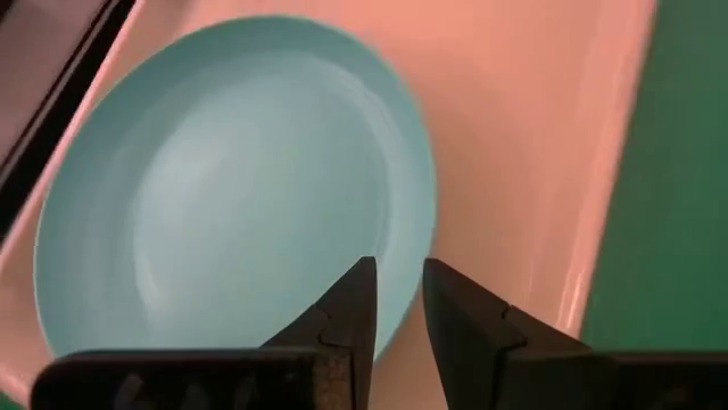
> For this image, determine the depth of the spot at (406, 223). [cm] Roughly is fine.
about 22 centimetres
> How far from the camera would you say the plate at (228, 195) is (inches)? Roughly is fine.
about 10 inches
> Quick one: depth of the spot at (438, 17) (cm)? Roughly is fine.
about 27 centimetres
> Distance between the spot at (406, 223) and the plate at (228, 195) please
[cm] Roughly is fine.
about 13 centimetres
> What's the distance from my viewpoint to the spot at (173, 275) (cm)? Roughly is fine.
about 26 centimetres
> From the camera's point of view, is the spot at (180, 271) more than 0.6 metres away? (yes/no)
no
